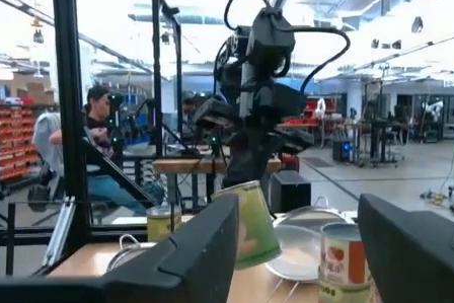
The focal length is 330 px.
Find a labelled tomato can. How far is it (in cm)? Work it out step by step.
Position in the image: (345, 272)
Opposite edges: (345, 223), (345, 285)
Apparent size = 285 − 223 = 62 px
True size ≈ 7.6 cm
Distance from the camera = focal length × true size / apparent size = 330 × 7.6 / 62 = 40.5 cm
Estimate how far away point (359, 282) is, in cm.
36.9
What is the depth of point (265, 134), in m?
0.480
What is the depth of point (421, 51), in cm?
554.4
